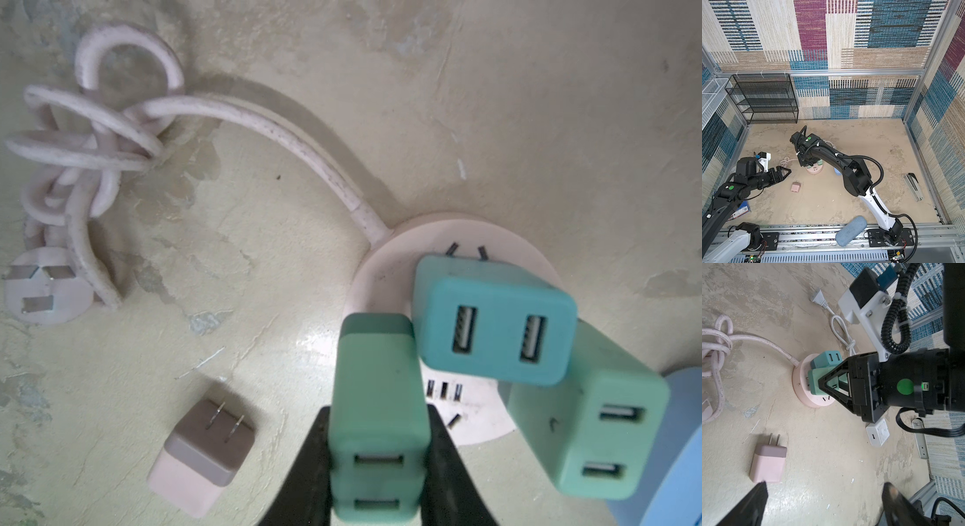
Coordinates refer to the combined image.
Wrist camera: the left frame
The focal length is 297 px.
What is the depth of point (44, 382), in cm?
18.8
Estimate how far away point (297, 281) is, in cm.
16.0
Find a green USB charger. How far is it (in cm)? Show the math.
Pixel: (377, 387)
Edges: (329, 418), (428, 418)
Apparent span = 428 - 329 = 99 px
True span ≈ 2.5 cm
Distance = focal length * true span / apparent span = 297 * 2.5 / 99 = 7.5 cm
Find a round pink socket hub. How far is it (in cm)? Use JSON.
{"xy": [392, 254], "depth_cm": 12.2}
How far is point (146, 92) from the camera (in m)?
0.145
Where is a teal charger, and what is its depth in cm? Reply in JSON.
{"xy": [493, 319], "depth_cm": 8.0}
